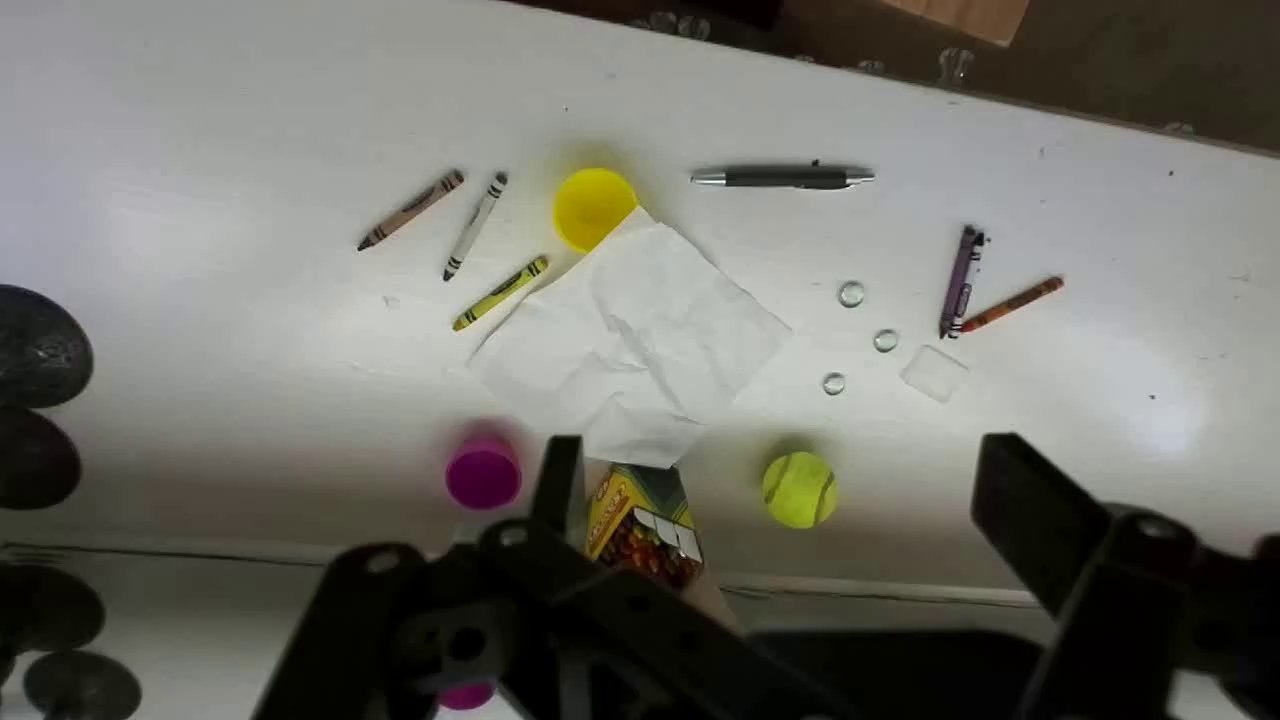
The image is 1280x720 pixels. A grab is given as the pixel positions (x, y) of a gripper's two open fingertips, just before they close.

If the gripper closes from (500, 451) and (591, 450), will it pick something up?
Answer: No

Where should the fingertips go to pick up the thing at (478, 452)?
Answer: [[437, 456], [533, 468]]

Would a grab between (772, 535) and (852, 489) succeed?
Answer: No

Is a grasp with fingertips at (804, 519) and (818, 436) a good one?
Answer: Yes

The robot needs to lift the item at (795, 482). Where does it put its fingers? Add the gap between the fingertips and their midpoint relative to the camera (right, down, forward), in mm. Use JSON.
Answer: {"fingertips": [[752, 500], [838, 458]], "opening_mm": 84, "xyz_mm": [133, 102, 649]}

